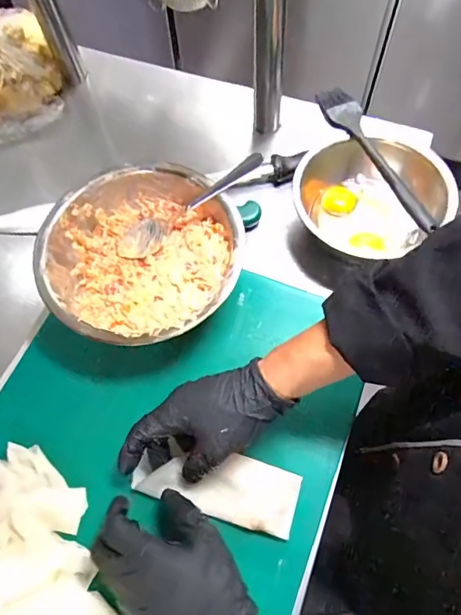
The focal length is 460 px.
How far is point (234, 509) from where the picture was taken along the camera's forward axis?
16.51 inches

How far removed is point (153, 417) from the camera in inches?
15.71

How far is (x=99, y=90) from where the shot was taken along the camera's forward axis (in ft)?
2.43

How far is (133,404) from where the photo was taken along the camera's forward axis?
47.8 cm

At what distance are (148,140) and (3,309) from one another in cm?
36.9

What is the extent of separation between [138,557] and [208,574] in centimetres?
5.7

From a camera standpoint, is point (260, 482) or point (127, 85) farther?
point (127, 85)

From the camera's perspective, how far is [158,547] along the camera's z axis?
35.9 centimetres

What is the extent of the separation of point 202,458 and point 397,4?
1.72 m

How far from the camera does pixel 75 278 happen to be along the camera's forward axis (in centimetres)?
51.8

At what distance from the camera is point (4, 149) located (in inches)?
25.99

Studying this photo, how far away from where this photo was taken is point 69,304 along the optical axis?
47.8 centimetres

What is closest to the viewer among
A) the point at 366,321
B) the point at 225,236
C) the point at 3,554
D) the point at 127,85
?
the point at 366,321

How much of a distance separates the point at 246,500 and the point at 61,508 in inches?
6.78

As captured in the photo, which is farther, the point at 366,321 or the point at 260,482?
the point at 260,482

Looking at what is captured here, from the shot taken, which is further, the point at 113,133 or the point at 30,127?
the point at 113,133

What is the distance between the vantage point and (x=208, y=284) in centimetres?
48.4

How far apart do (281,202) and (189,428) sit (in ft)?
1.11

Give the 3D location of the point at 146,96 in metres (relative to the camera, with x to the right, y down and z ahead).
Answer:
(-0.135, -0.338, 0.741)

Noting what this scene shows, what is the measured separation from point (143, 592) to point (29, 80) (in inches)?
25.75

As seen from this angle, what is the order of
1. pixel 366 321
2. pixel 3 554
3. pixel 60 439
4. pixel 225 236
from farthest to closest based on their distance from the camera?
1. pixel 225 236
2. pixel 60 439
3. pixel 3 554
4. pixel 366 321

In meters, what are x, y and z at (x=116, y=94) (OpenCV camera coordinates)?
(-0.183, -0.342, 0.743)

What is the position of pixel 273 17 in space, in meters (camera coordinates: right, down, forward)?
(0.050, -0.334, 0.533)
